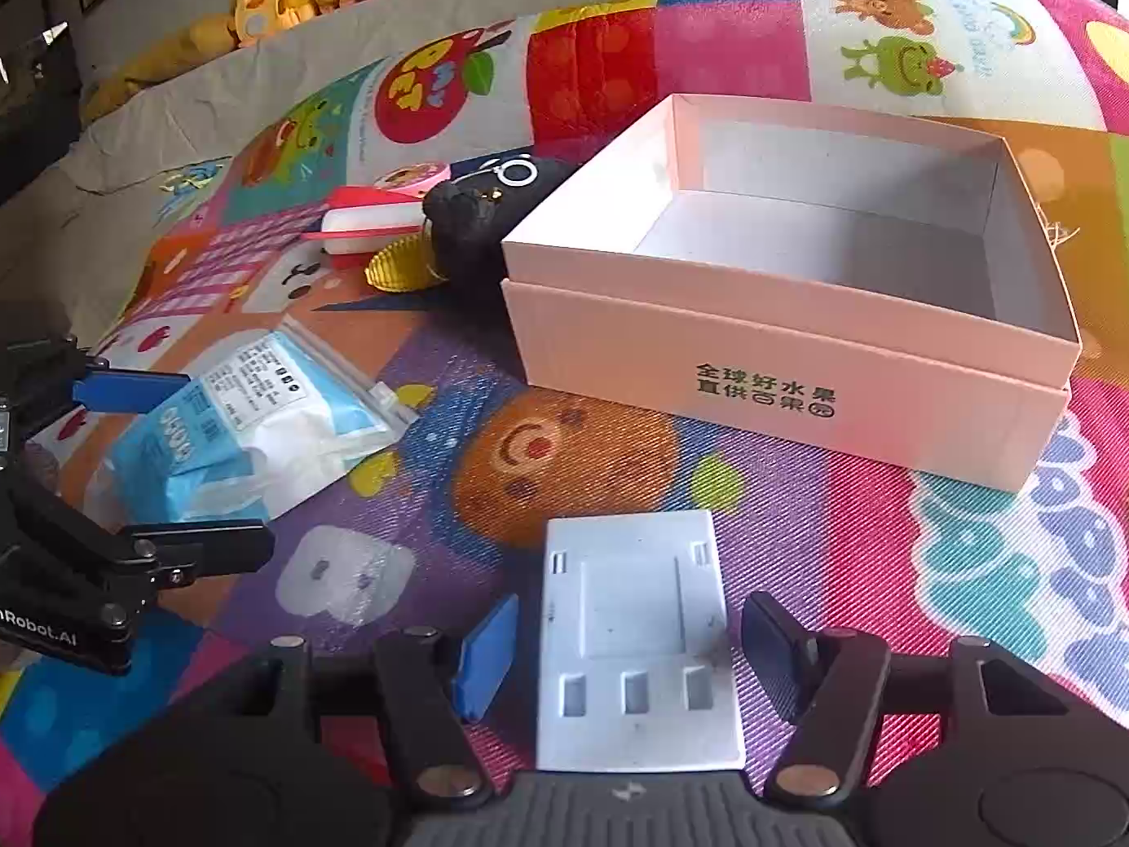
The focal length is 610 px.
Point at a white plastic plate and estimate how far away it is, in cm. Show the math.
Pixel: (637, 643)
Opposite edges: (538, 645), (729, 640)
Size in the image = sqrt((729 - 538)**2 + (645 - 640)**2) = 191 px
Real size ~ 4.3 cm
Depth = focal length * real size / size in the image = 610 * 4.3 / 191 = 13.7 cm
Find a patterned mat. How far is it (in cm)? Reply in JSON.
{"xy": [988, 602], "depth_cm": 16.3}
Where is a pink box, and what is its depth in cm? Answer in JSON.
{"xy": [792, 316], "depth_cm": 17.5}
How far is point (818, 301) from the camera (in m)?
0.168
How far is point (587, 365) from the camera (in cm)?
22.3
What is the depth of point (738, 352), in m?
0.192
